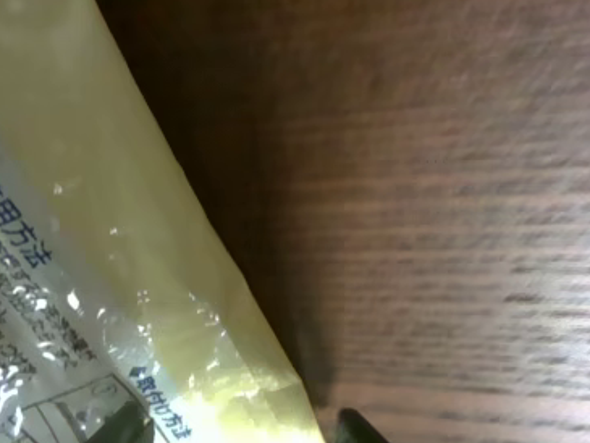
Q1. Check: pixel (564,41) nearer than 10 centimetres to camera?
A1. yes

Q2. How much distance separates the camera from pixel (249,241)? I need it in cm. A rough figure will do.
A2. Depth: 9 centimetres.

Q3. Let me check the distance from pixel (104,272) to pixel (293,359). I need it in cm. A rough figure will do.
A3. Straight line: 4 centimetres.

